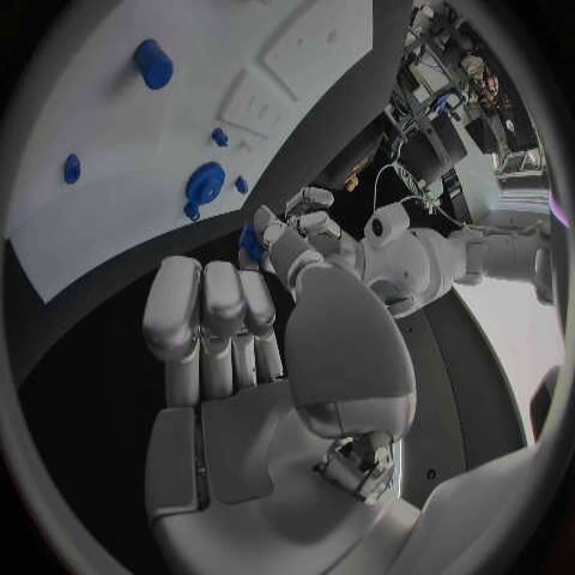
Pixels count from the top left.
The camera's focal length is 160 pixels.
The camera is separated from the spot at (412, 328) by 189.6 centimeters.
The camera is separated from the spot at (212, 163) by 17.6 centimeters.
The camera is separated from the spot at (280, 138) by 24.0 centimeters.
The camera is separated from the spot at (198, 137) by 13.1 centimeters.
